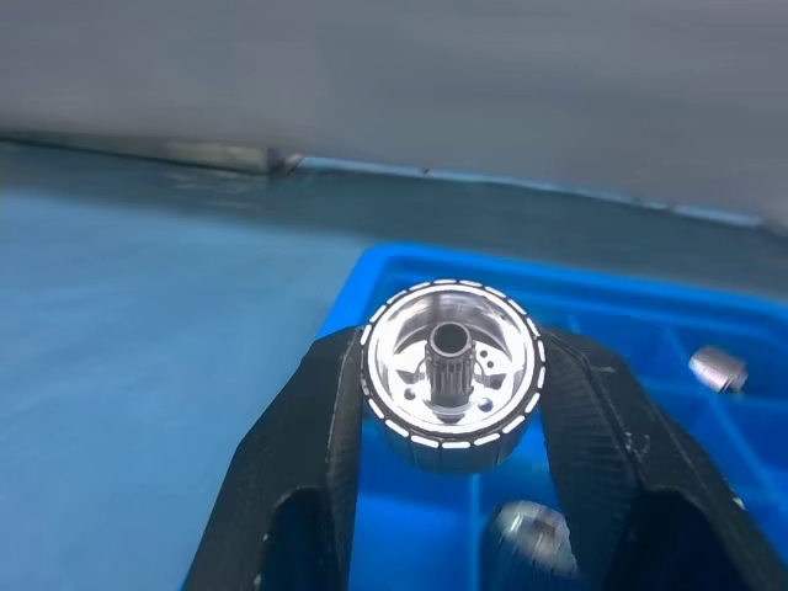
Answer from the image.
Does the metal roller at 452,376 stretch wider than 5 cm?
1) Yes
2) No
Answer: 2
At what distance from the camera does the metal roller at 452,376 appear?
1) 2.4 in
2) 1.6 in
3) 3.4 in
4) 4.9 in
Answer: 3
